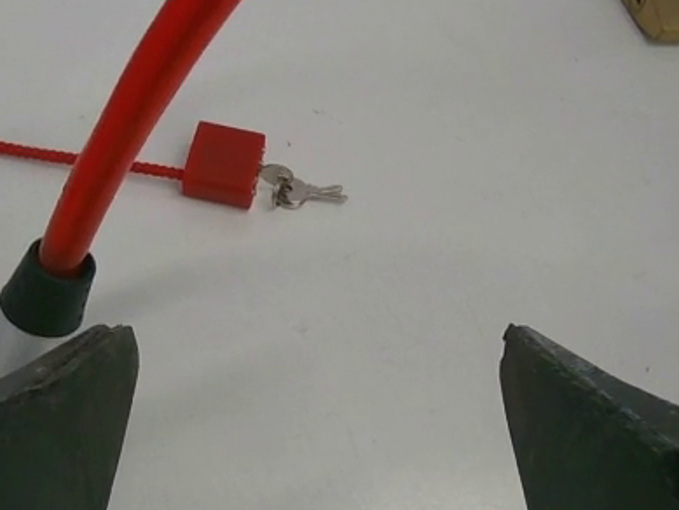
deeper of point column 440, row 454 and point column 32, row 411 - Point column 440, row 454.
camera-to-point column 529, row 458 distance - 131 millimeters.
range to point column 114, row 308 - 266 millimeters.
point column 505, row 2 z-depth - 427 millimeters.
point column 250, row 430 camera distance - 253 millimeters.
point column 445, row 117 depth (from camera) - 362 millimeters.
